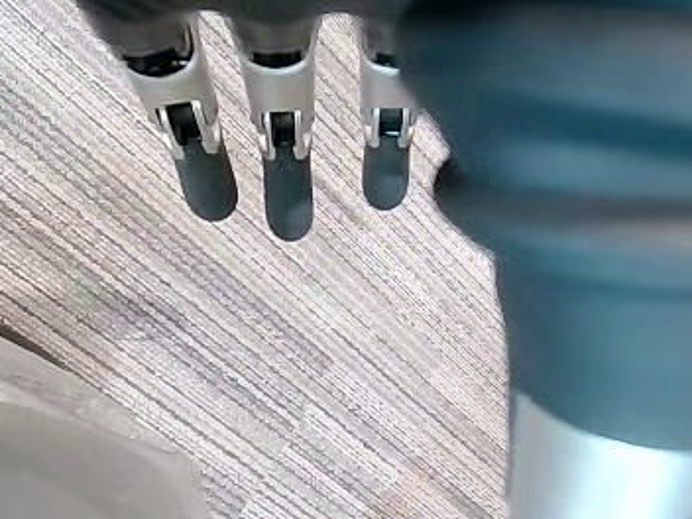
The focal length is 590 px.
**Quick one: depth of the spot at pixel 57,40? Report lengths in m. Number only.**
0.439

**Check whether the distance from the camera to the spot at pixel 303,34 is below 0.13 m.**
Yes.

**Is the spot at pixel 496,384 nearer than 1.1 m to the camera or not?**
Yes.

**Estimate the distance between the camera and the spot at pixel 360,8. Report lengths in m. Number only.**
0.068

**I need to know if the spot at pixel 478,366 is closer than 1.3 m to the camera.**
Yes.

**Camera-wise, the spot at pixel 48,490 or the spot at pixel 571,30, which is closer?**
spot at pixel 571,30

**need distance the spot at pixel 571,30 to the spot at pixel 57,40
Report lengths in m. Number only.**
0.476

